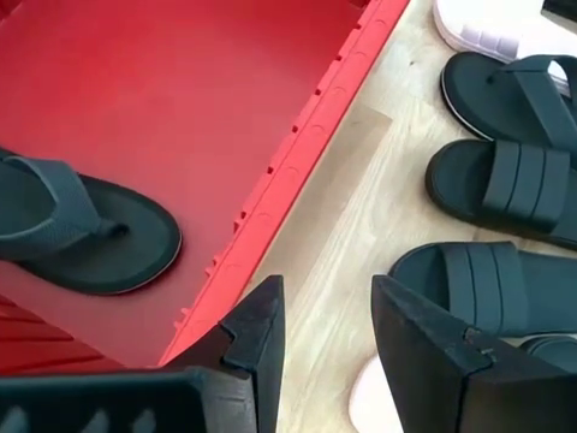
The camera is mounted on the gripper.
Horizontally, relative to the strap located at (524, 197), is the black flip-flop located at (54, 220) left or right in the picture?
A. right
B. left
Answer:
B
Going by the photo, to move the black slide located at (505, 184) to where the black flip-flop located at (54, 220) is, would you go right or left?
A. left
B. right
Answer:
A
